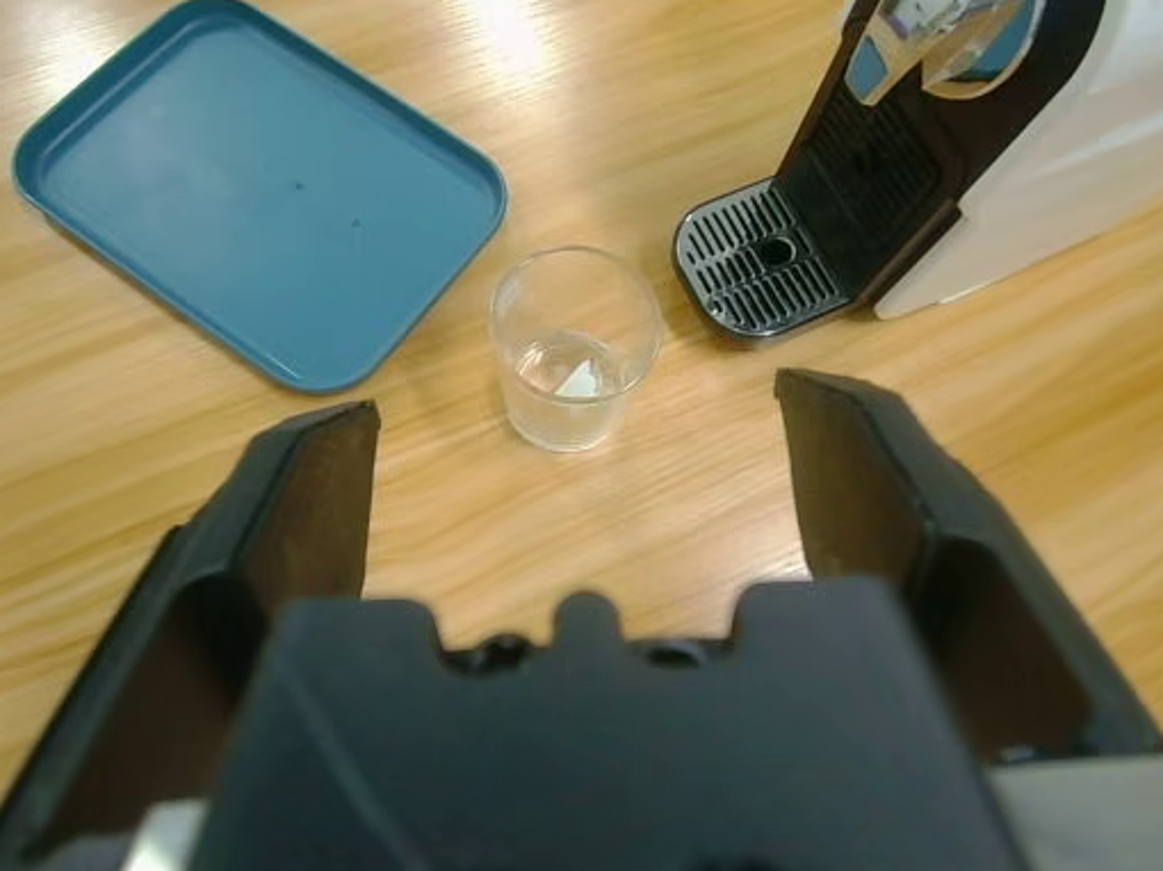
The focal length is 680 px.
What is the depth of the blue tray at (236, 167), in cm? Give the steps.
True size ≈ 17.3 cm
Edges: (174, 306), (341, 64)
Size in the image = √((341 − 174)² + (306 − 64)²) = 294 px
Distance = focal length × true size / size in the image = 680 × 17.3 / 294 = 40.0 cm
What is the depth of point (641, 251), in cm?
38.4
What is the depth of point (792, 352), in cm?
37.1
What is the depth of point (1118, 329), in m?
0.39
